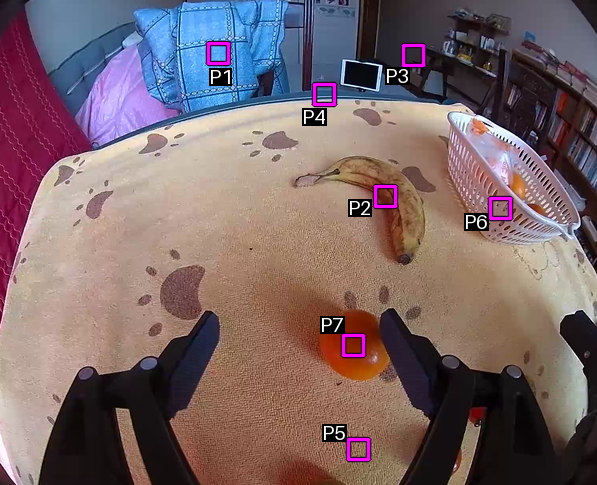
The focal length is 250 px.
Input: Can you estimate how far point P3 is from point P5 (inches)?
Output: 163.0 inches
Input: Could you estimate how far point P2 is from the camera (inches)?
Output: 7.9 inches
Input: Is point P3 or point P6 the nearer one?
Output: point P6
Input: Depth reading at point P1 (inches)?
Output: 16.1 inches
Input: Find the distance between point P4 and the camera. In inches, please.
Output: 14.2 inches
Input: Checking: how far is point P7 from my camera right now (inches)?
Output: 4.6 inches
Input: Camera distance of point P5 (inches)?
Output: 4.1 inches
